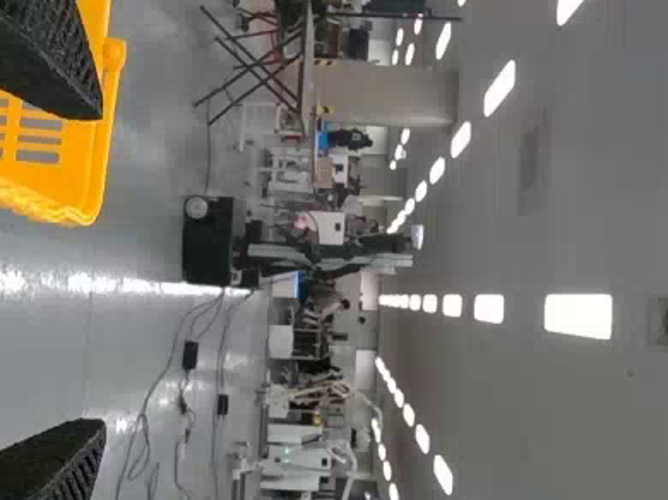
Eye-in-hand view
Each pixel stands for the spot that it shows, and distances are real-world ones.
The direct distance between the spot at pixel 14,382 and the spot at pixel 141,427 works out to 157 cm.
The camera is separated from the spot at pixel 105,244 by 311 cm.
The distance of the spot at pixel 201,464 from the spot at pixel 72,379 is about 290 cm.
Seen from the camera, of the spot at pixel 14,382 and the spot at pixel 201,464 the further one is the spot at pixel 201,464.
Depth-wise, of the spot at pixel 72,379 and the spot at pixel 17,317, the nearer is the spot at pixel 17,317.
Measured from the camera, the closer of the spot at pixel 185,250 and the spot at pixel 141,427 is the spot at pixel 141,427.
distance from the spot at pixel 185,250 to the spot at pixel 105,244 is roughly 135 cm
